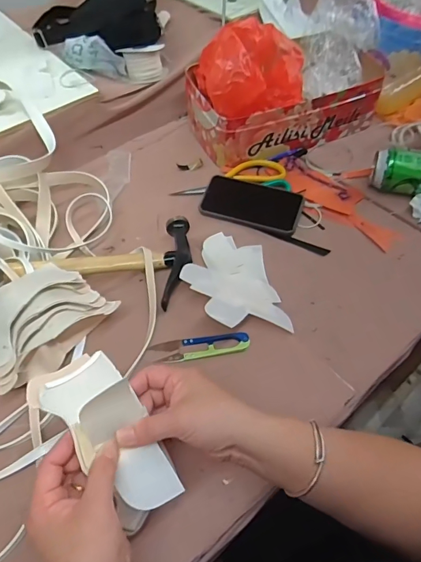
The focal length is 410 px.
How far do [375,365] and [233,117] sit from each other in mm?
419

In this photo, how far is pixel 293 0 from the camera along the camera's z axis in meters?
0.861

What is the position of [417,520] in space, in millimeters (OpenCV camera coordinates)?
(159, 184, 318)

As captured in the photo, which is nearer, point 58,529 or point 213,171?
point 58,529

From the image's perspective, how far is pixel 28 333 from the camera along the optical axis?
0.447 metres

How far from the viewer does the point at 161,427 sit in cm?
34.6

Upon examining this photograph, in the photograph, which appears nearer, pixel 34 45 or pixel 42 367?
pixel 42 367

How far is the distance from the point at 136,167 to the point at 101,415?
0.496 meters

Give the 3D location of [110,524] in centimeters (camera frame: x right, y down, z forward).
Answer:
(-7.2, 17.6, 30.0)

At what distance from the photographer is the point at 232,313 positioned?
48.4 centimetres

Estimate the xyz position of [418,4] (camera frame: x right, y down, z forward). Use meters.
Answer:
(0.416, -0.553, 0.830)

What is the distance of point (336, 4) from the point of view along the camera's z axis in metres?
0.742

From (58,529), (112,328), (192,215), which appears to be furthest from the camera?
(192,215)

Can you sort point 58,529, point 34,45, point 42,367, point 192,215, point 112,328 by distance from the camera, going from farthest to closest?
point 34,45
point 192,215
point 112,328
point 42,367
point 58,529

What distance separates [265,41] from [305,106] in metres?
0.132

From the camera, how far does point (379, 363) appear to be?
1.644 feet

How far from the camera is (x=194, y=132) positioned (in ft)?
2.498

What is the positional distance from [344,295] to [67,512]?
40.7cm

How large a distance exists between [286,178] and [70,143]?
1.225 ft

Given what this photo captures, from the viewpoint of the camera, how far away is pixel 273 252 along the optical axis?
612mm

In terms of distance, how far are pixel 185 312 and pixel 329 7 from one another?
63.2 centimetres

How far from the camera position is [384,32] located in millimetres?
831

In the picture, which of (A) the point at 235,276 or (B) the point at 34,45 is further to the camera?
(B) the point at 34,45
